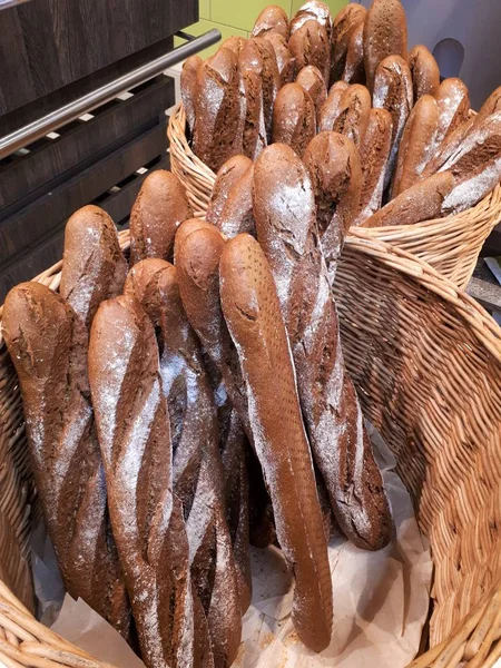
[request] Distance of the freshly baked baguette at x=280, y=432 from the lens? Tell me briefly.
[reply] The depth is 893 millimetres.
